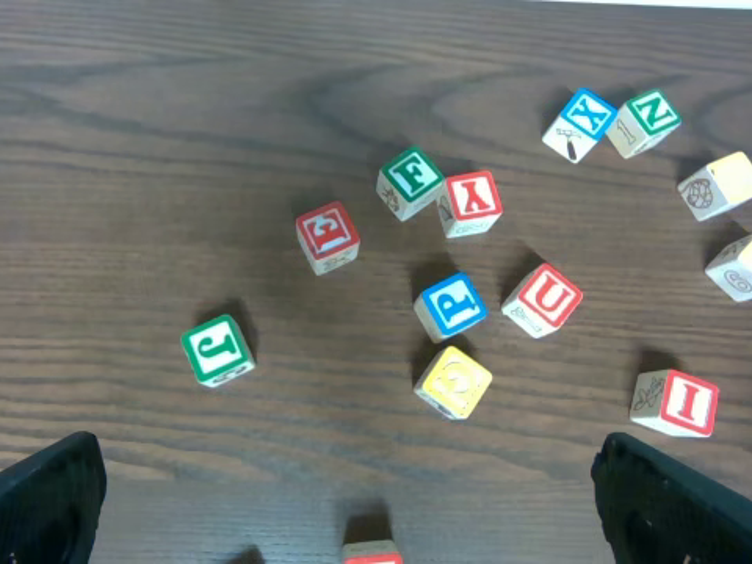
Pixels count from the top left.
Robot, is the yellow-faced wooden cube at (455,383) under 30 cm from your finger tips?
yes
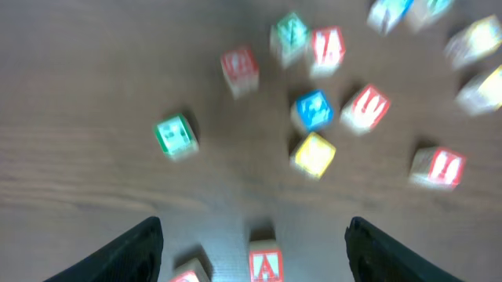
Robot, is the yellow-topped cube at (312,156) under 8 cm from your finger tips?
no
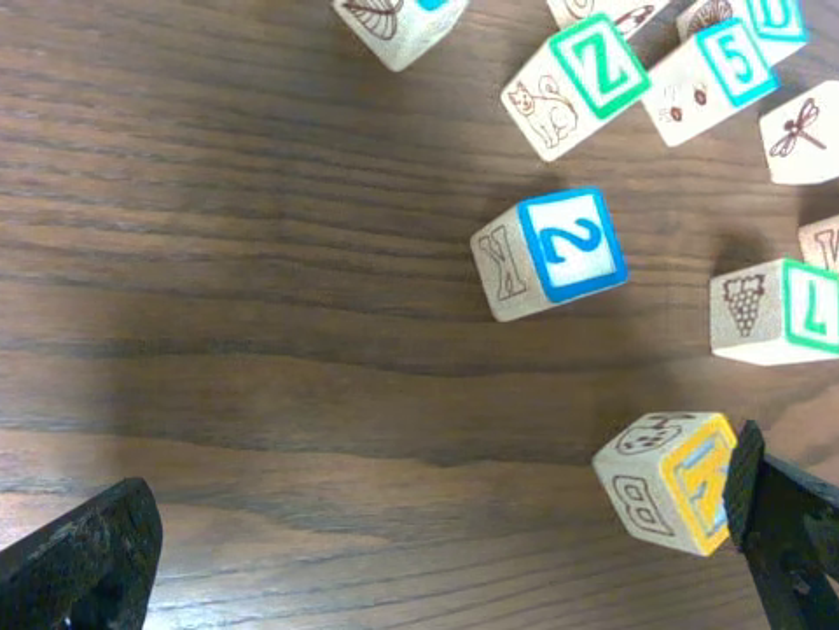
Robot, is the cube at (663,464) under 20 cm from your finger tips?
yes
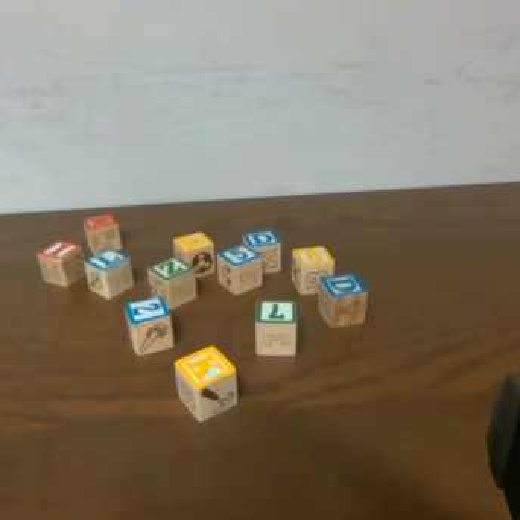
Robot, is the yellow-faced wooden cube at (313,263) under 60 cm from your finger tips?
yes
